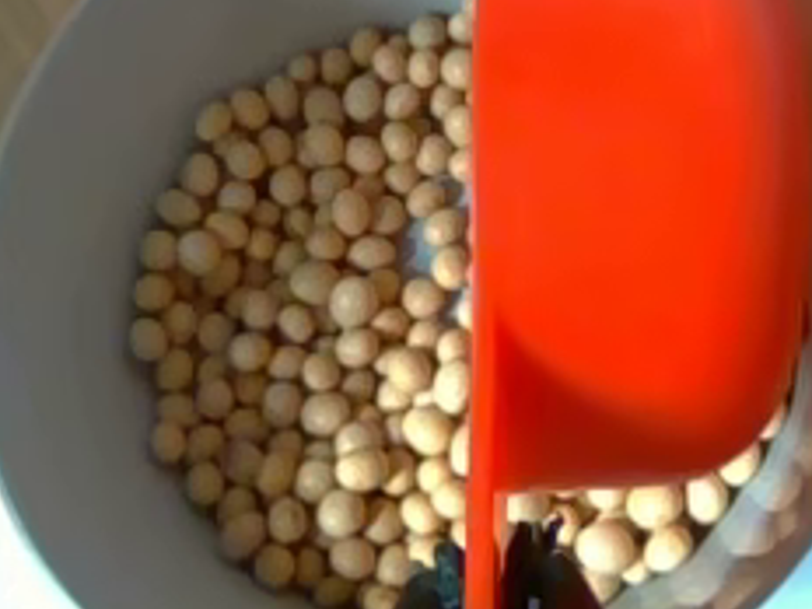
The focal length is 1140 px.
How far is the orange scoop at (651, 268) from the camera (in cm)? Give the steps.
True size ≈ 2.9 cm
Edges: (478, 266), (807, 271)
Size in pixels = √((807 - 478)² + (271 - 266)²) = 329 px
Depth = focal length × true size / size in pixels = 1140 × 2.9 / 329 = 10.0 cm
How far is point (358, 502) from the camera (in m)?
0.16
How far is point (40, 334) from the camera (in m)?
0.16
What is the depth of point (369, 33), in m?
0.18
